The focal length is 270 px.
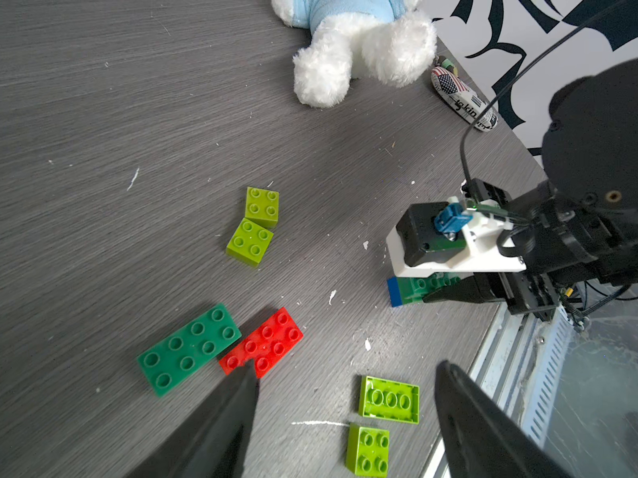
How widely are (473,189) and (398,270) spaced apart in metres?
0.095

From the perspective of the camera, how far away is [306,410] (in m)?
0.243

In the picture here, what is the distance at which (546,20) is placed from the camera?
486mm

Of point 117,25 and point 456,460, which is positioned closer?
point 456,460

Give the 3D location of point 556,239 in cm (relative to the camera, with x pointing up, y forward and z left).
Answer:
(0.0, 16.5, -15.8)

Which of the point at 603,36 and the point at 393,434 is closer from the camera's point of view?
the point at 393,434

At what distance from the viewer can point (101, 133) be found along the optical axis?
0.260 metres

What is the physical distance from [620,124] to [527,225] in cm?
9.0

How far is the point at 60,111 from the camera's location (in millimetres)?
254

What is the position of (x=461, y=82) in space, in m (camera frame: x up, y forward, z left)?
(0.276, 0.474, -0.269)

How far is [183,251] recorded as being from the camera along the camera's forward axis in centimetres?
25.1

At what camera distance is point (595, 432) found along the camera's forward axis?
34.9 centimetres

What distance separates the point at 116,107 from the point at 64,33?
0.290ft

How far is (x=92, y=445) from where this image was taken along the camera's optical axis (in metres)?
0.194

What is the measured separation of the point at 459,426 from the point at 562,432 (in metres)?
0.425

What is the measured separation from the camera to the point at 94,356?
209 mm

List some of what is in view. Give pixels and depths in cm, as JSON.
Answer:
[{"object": "red brick", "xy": [264, 343], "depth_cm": 23.2}, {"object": "loose dark green oblong brick", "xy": [189, 350], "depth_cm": 21.3}]

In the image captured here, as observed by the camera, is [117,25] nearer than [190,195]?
No
